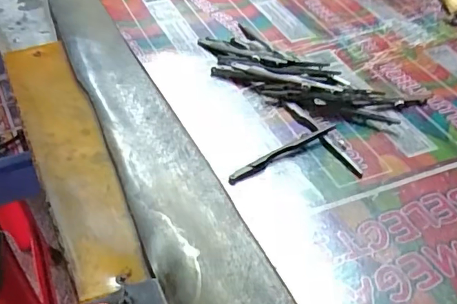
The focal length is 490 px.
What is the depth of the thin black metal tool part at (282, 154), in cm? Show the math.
Endpoints: (228, 181), (334, 126)
Actual span ≈ 9.2 cm
Span in the image = sqrt((334 - 228)^2 + (181 - 126)^2) = 119 px
Depth = focal length * actual span / span in the image = 490 * 9.2 / 119 = 37.9 cm
